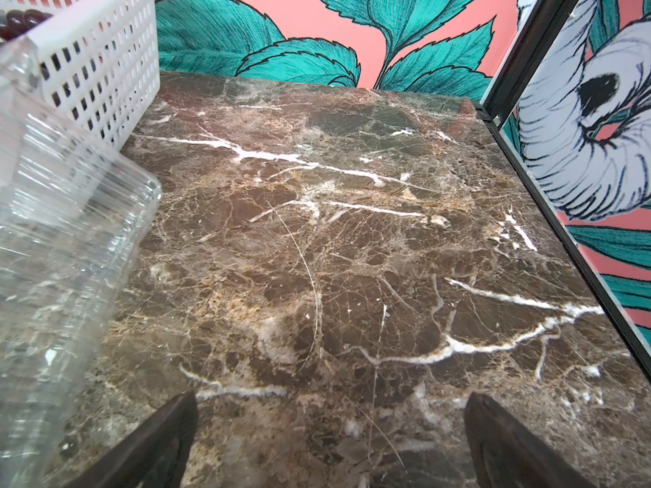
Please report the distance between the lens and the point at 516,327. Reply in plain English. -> Roughly 18.9cm.
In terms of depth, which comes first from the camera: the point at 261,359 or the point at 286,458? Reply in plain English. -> The point at 286,458 is nearer.
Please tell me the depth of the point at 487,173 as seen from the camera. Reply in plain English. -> 28.7cm from the camera.
